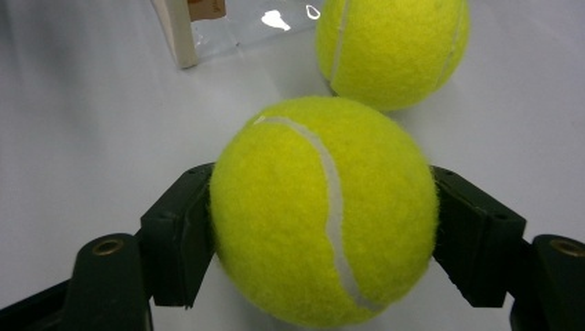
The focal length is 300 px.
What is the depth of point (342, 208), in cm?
6.4
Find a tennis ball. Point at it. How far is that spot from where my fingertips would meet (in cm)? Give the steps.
Where the fingertips would meet: at (315, 182), depth: about 11.2 cm
Tennis ball: at (323, 196), depth: about 6.5 cm
Ahead = object depth - fingertip depth = 6.5 - 11.2 = -4.7 cm
Right of the fingertips: about -0.2 cm
Down from the fingertips: about 0.0 cm
Distance = sqrt(ahead^2 + right^2 + down^2) = sqrt((-4.7)^2 + (-0.2)^2 + 0.0^2) = 4.7 cm
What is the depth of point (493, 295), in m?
0.071
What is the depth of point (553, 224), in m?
0.148
